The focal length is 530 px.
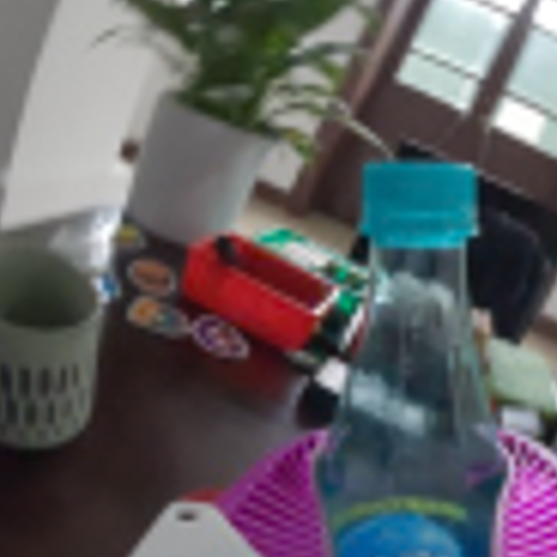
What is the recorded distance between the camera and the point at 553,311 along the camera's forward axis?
316.8 centimetres

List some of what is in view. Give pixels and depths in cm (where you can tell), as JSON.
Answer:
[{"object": "window", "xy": [517, 15]}, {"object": "clear plastic water bottle", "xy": [408, 451]}, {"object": "cup", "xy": [27, 354], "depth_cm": 24.5}]

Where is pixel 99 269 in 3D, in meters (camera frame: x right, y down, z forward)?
(-0.182, -0.005, 0.513)

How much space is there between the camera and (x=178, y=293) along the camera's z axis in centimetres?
53.5

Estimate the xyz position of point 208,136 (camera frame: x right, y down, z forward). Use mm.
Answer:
(-83, -156, 580)

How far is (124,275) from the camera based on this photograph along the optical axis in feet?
1.725

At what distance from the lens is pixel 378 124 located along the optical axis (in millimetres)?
3625

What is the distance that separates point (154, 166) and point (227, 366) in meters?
0.282

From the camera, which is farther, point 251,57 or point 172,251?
point 172,251

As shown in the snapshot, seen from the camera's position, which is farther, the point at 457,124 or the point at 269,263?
the point at 457,124

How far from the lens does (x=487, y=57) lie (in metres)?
3.196

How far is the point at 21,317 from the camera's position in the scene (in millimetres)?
330

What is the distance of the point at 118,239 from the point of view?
59.3 centimetres

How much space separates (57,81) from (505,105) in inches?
118.38

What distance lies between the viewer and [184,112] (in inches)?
22.76

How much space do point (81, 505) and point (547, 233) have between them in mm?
1061

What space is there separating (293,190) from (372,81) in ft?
3.143

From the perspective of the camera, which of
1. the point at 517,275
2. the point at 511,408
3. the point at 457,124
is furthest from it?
the point at 457,124
